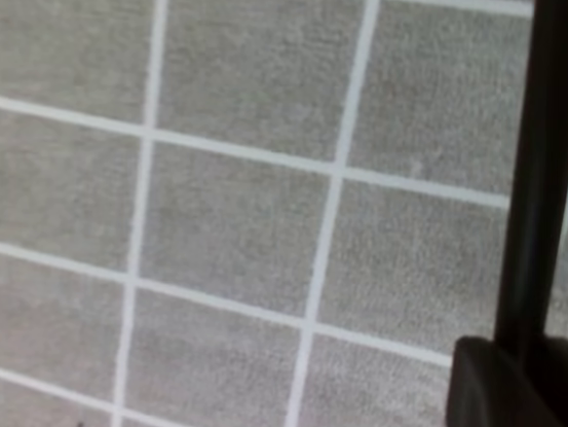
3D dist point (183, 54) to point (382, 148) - 5.4 centimeters
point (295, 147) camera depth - 15.3 centimeters
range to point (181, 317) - 17.2 centimeters
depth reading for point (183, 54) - 15.5 centimeters
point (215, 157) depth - 15.9 centimeters
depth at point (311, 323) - 16.2 centimeters
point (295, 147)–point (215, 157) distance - 2.1 centimeters
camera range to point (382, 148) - 14.8 centimeters
